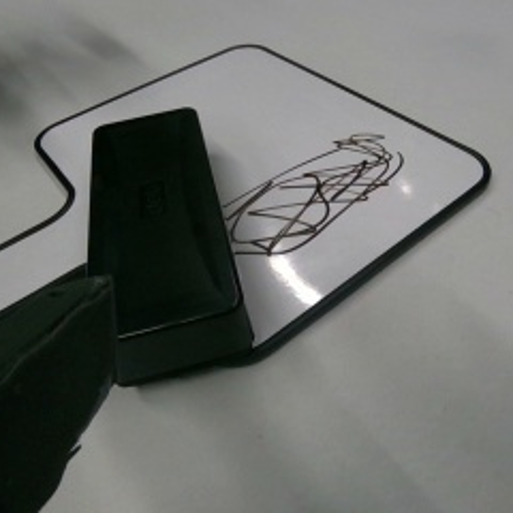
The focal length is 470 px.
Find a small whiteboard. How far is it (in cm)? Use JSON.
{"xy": [343, 178], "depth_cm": 22.2}
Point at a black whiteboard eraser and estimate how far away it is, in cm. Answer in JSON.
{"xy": [159, 244], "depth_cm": 16.1}
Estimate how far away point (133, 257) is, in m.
0.159
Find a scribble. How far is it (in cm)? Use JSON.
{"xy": [285, 210], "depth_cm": 21.0}
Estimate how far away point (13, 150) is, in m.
0.268
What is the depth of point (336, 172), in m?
0.225
